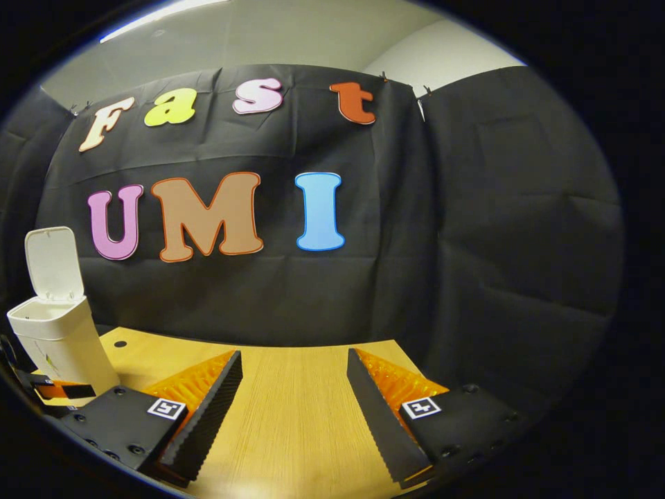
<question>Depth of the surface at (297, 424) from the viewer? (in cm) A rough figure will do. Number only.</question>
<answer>33</answer>
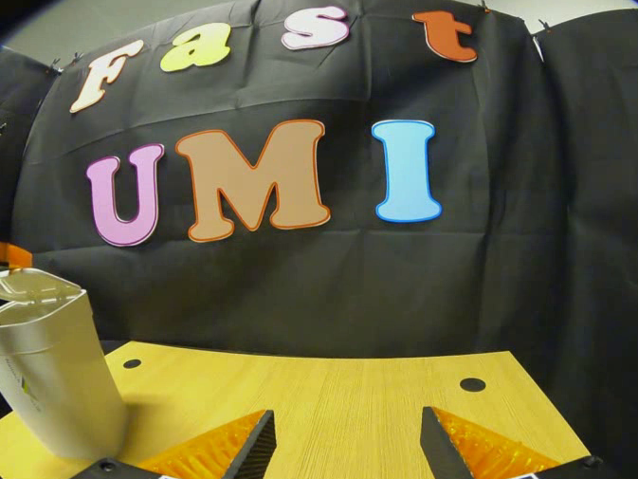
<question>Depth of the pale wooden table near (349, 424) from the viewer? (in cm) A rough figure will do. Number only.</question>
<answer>42</answer>
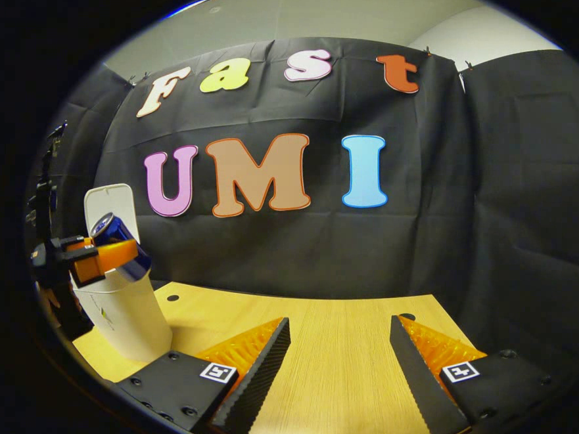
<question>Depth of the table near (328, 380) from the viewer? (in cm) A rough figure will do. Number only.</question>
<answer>31</answer>
